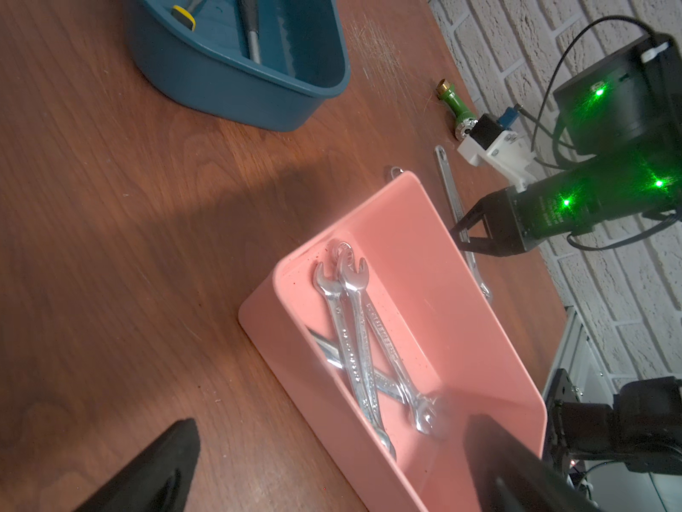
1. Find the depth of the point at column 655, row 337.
58.8 centimeters or so.
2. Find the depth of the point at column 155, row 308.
16.9 centimeters or so.
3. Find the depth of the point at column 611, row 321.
62.4 centimeters or so.
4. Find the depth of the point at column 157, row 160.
19.2 centimeters or so.
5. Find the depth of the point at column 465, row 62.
64.2 centimeters or so.
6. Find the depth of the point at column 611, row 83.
23.1 centimeters or so.
